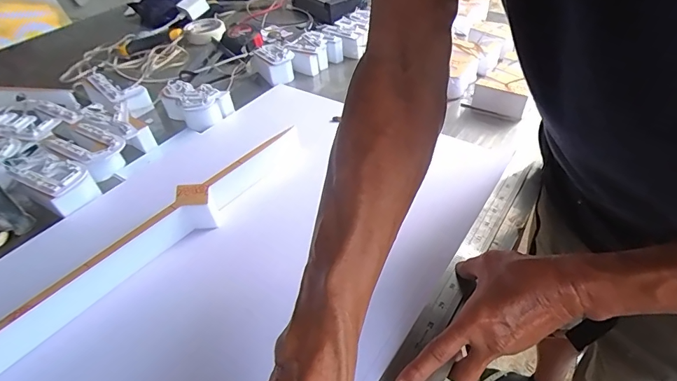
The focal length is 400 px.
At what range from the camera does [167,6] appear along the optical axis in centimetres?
107.1

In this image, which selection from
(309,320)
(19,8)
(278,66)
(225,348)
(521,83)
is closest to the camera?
(309,320)

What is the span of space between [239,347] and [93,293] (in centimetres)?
17.1

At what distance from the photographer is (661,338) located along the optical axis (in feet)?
1.267

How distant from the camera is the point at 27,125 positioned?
0.639m

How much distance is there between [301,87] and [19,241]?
50.0cm

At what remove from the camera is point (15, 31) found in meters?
1.634

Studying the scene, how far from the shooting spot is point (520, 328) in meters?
0.320

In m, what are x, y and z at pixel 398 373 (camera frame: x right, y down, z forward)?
(0.054, 0.163, 0.350)

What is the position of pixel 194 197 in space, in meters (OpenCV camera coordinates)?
(-0.169, 0.009, 0.480)

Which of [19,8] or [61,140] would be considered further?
[19,8]

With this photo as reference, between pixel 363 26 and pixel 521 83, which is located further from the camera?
pixel 363 26

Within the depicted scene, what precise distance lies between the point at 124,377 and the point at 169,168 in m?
0.312

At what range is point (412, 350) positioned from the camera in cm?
36.4

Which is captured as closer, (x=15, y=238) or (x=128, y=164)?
(x=15, y=238)

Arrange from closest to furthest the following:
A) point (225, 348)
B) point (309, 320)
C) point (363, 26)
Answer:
point (309, 320)
point (225, 348)
point (363, 26)

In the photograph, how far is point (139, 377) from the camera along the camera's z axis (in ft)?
1.406

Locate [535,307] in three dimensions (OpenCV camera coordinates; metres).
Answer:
(0.162, 0.096, 0.316)

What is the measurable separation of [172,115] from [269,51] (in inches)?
8.47

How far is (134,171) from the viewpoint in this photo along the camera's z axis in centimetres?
59.9

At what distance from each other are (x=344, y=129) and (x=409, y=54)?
7.4 centimetres

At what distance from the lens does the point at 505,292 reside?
0.327 m

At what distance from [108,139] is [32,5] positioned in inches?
63.83
